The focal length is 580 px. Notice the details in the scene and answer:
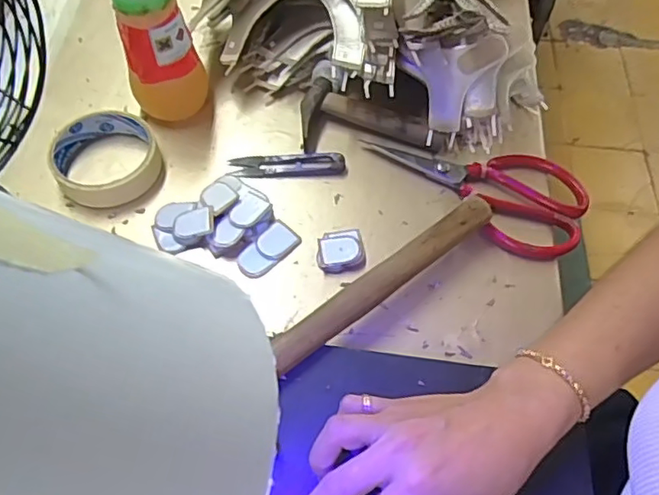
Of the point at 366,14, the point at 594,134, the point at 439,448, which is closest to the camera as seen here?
the point at 439,448

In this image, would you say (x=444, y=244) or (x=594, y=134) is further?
(x=594, y=134)

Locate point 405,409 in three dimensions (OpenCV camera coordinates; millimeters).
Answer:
(46, 98, 351)

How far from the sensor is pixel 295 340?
384 mm

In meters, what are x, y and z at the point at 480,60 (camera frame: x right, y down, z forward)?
(0.130, -0.160, 0.496)

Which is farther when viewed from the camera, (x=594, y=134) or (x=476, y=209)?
(x=594, y=134)

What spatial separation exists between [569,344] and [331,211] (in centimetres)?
21.3

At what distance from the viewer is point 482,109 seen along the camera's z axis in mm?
509

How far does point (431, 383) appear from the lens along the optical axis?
390 mm

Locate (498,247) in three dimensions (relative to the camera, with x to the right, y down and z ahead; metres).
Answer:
(0.138, 0.000, 0.471)

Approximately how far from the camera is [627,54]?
1636 millimetres

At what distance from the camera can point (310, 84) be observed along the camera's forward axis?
550mm

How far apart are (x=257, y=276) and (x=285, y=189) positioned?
0.274ft

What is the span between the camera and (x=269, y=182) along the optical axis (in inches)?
19.52

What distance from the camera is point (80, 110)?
53.5 cm

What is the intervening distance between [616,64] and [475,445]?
161.3cm

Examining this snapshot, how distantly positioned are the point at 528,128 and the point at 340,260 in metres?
0.23

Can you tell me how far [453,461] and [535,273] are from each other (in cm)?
19.9

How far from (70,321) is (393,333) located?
1.188ft

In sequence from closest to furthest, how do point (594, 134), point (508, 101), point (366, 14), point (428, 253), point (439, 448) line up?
point (439, 448), point (428, 253), point (366, 14), point (508, 101), point (594, 134)

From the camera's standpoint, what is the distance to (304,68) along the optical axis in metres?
0.55

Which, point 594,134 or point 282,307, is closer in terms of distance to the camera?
point 282,307

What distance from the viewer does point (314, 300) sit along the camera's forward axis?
1.462 ft
